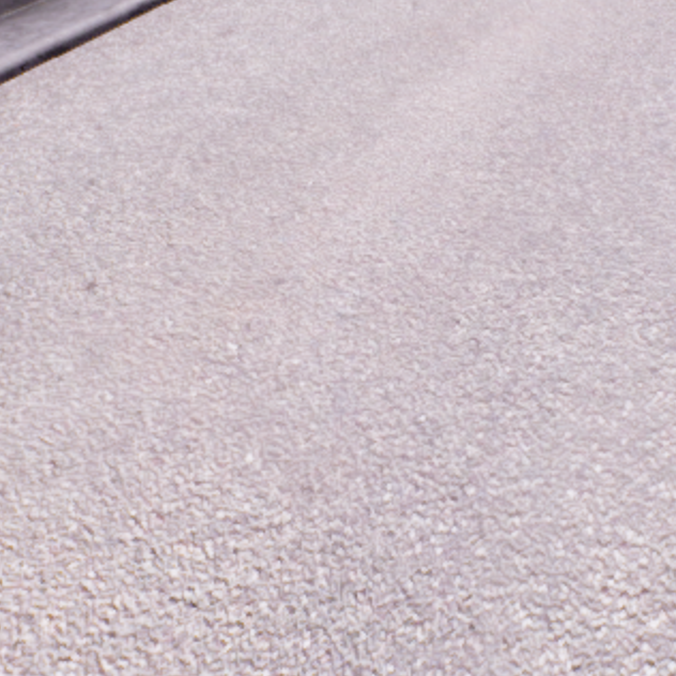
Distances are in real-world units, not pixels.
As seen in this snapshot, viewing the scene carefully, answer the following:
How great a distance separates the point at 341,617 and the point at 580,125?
1.55 m

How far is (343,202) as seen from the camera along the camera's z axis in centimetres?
183

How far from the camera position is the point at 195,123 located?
7.25 ft

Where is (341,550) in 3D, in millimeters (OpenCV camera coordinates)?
(13, 336, 1194)

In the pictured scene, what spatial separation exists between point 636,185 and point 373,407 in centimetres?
99

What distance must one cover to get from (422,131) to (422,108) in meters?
0.15

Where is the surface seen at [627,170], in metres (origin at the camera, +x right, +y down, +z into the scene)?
(0.81, -0.47, 1.79)

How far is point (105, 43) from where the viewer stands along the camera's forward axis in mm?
2722

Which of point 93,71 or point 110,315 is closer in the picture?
point 110,315

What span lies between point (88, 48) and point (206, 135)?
37.9 inches

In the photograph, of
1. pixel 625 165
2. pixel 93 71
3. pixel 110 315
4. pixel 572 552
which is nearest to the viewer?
pixel 572 552

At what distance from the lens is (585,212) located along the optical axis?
66.6 inches

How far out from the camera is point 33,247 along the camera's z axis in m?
1.84

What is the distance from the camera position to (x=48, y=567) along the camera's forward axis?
4.09ft

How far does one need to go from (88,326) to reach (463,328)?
2.75ft

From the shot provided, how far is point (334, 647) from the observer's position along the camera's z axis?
1099mm

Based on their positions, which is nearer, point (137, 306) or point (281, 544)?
point (281, 544)

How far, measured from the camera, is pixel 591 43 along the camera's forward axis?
233cm

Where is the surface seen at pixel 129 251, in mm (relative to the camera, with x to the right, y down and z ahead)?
(-522, -233, 1789)

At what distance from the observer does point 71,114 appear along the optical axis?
91.7 inches

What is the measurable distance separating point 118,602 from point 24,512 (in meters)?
0.27

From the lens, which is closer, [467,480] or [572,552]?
[572,552]

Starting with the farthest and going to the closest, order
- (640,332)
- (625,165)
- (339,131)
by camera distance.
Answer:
(339,131) → (625,165) → (640,332)
